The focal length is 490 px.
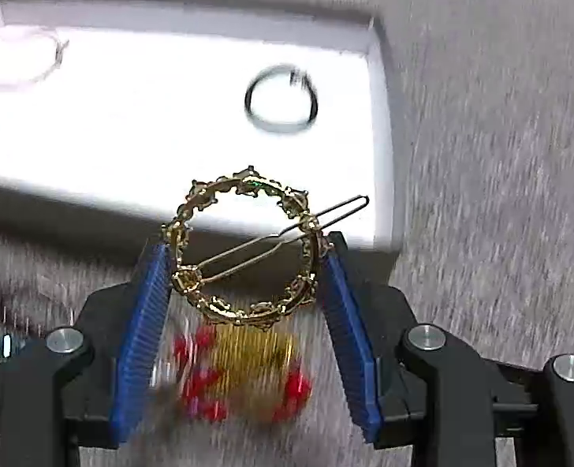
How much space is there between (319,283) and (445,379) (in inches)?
1.84

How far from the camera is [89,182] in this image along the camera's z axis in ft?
0.72

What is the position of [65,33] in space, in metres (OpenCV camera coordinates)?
(-0.160, -0.140, 0.302)

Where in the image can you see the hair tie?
(283, 99)

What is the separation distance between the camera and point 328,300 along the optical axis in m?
0.11

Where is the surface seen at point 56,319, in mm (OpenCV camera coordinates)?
(-89, 38, 176)

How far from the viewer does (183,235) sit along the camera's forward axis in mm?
121

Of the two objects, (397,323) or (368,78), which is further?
(368,78)

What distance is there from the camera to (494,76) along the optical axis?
1.011ft

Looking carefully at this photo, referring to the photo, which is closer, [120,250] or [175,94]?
[120,250]

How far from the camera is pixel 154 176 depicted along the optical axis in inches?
8.87

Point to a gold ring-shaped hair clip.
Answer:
(247, 253)

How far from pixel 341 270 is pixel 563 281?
0.15 m

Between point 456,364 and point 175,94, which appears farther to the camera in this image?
point 175,94

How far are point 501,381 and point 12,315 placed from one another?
175mm

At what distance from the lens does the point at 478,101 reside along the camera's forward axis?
0.936 ft

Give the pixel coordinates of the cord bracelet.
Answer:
[15, 60]

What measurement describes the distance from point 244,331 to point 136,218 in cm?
5.8

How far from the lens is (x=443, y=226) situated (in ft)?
0.71

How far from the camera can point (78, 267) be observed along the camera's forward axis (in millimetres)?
185
